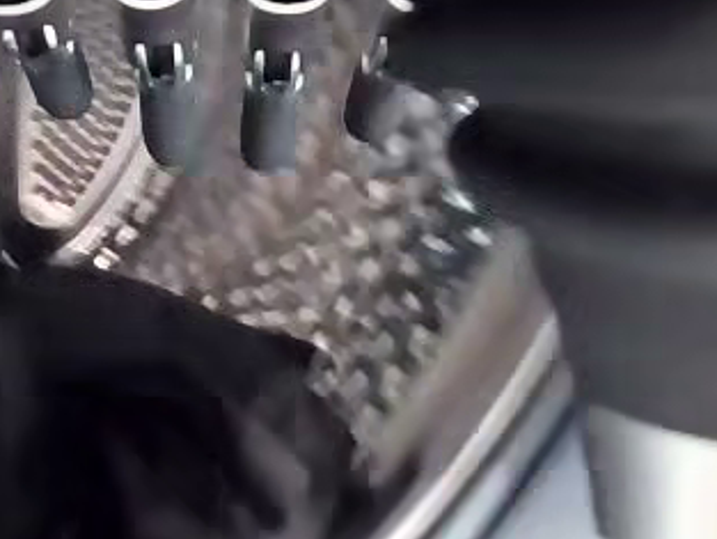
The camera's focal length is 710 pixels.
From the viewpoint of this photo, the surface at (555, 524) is 219mm away.
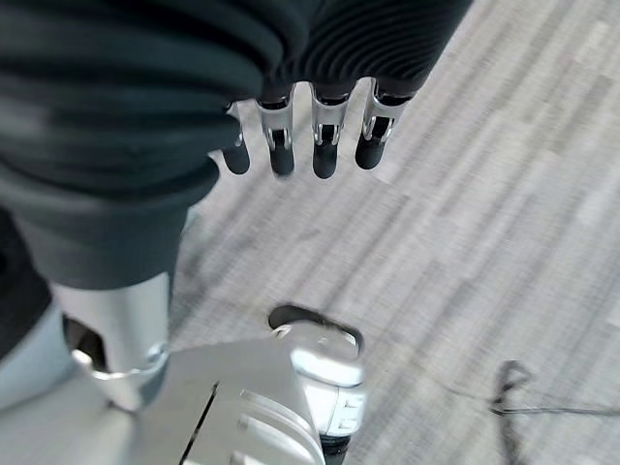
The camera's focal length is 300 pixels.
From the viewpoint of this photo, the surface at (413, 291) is 598mm away.
